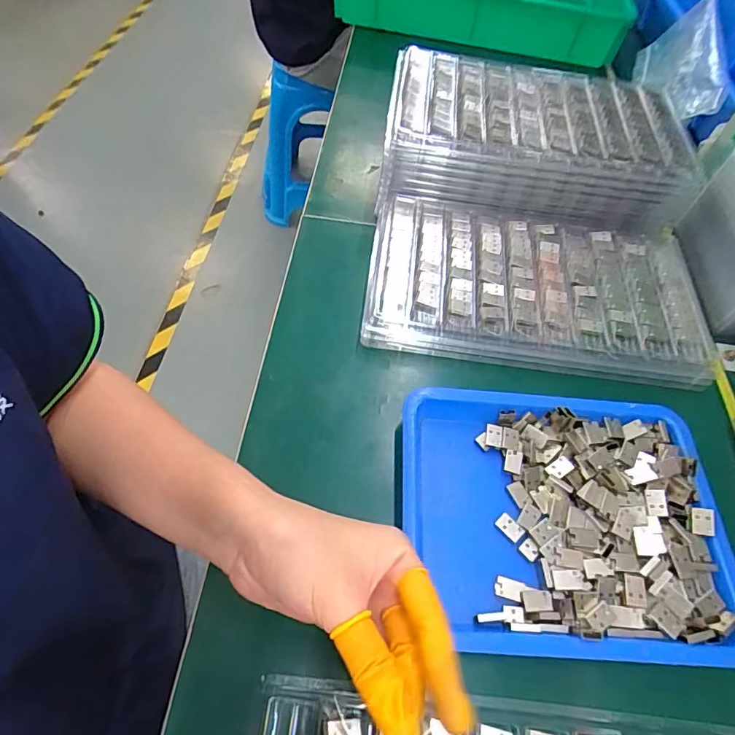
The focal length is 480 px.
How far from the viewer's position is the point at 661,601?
0.300m

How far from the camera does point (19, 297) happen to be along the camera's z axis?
249 mm

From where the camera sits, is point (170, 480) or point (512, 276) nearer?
point (170, 480)

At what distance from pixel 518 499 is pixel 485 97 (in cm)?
39.5

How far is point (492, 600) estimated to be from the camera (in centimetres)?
30.7

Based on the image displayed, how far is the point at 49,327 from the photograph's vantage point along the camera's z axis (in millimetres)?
273

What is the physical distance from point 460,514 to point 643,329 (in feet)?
0.757

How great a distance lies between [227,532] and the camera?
0.242 metres

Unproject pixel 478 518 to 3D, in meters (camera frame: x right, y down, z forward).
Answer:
(0.077, 0.105, 0.337)

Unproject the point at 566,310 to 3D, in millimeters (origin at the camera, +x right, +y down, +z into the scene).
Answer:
(173, -49, 420)

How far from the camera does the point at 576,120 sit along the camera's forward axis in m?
0.475

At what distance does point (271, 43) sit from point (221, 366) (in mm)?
853

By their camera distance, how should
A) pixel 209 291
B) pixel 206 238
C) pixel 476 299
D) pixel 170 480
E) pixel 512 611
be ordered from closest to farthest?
pixel 170 480 → pixel 512 611 → pixel 476 299 → pixel 209 291 → pixel 206 238

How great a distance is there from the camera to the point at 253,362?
4.795ft

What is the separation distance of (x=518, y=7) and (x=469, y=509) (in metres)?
0.684

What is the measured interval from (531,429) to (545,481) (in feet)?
0.128

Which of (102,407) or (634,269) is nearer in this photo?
(102,407)

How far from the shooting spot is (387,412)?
1.257ft

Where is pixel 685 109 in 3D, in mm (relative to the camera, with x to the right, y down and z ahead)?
(368, -300, 561)

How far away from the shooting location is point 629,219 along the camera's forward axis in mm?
486

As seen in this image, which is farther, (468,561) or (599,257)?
(599,257)

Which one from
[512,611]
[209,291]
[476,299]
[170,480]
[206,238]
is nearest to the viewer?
[170,480]

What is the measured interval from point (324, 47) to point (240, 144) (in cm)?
92.3
